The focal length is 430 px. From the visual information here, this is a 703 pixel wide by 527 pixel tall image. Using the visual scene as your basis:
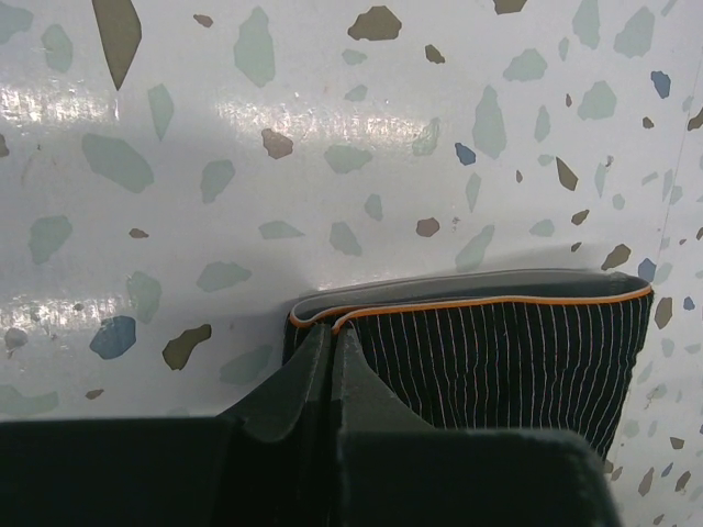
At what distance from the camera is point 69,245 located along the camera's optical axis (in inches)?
4.99

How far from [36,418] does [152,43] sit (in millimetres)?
124

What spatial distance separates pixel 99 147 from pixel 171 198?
0.02 m

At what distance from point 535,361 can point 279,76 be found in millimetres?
153

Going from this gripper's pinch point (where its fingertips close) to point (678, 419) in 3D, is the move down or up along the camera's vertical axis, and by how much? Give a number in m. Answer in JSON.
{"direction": "down", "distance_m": 0.072}

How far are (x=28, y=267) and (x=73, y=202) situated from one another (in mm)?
23

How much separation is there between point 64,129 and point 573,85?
0.612 feet

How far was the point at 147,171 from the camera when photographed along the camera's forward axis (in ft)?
0.42

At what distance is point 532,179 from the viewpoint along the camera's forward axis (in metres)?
0.18

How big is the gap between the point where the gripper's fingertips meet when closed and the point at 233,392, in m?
0.04

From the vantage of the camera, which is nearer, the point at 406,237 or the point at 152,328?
the point at 152,328

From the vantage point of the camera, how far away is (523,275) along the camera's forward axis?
189 millimetres

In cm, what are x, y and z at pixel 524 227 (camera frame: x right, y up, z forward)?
(7.2, 1.7, 18.6)

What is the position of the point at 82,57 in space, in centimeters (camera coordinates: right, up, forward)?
(-7.6, 5.8, 11.7)

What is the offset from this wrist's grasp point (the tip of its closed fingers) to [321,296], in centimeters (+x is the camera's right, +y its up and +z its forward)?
(-0.6, 1.3, 1.1)

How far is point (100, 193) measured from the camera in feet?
0.41

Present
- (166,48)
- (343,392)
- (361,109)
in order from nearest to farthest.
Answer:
(343,392) < (166,48) < (361,109)

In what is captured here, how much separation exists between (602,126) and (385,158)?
0.11 m

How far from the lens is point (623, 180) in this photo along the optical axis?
201 millimetres

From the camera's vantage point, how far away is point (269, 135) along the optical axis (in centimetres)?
14.0

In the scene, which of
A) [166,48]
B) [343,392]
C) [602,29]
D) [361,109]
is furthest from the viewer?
[602,29]

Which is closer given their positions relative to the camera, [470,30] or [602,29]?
[470,30]

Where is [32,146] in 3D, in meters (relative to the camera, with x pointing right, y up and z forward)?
(-0.091, 0.034, 0.118)

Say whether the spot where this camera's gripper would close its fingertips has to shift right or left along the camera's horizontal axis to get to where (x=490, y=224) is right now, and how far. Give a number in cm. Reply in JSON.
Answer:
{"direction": "right", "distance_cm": 6.3}

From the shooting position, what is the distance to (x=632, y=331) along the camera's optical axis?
19.1cm

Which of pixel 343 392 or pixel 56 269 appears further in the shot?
pixel 56 269

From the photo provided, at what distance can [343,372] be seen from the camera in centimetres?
10.0
